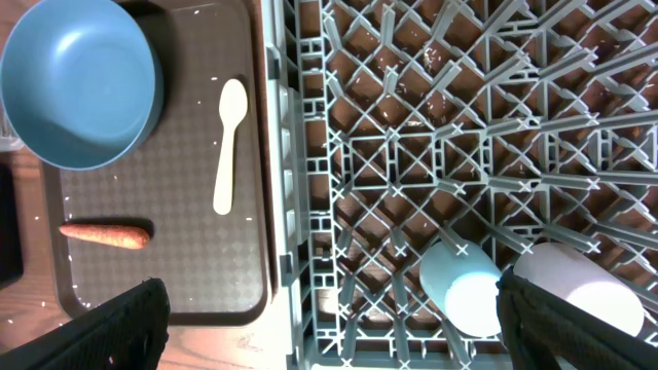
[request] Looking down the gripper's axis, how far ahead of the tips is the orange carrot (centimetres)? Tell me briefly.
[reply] Around 27.2 cm to go.
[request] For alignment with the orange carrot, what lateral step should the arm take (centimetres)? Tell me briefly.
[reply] Looks like 25.1 cm to the left.
